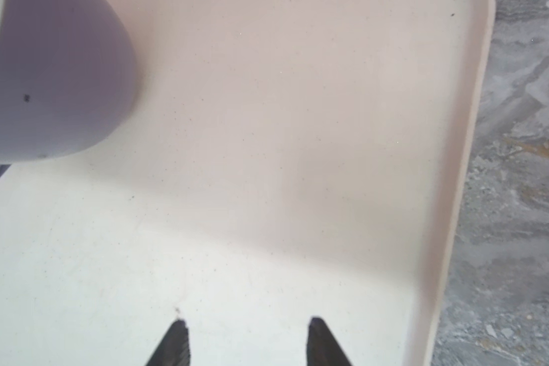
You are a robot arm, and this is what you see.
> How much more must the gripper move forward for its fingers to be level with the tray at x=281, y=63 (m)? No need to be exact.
Approximately 0.11 m.
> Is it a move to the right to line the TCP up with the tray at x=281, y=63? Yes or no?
Yes.
